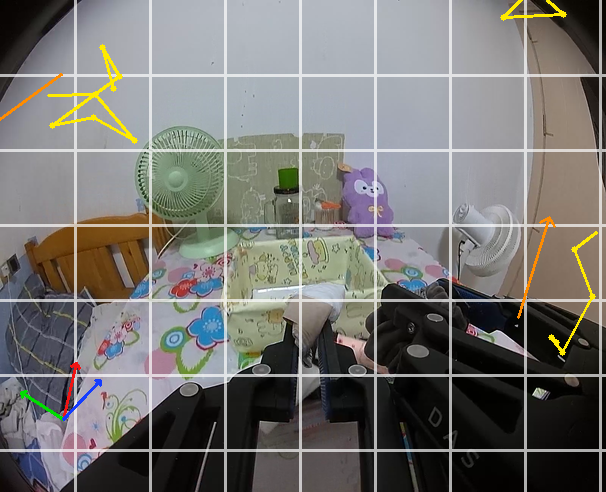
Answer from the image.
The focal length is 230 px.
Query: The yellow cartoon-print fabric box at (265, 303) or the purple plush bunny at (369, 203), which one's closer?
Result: yellow cartoon-print fabric box
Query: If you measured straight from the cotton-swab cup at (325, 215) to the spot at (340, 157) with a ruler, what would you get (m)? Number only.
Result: 0.194
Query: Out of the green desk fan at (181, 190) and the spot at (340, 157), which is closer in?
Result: green desk fan at (181, 190)
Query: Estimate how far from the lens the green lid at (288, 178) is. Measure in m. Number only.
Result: 0.538
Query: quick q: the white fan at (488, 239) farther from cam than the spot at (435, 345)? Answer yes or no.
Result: Yes
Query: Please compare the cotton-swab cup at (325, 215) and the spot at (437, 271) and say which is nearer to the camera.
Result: spot at (437, 271)
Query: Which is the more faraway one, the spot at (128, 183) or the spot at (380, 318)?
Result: spot at (128, 183)
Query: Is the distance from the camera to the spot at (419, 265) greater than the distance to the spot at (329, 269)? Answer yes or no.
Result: Yes
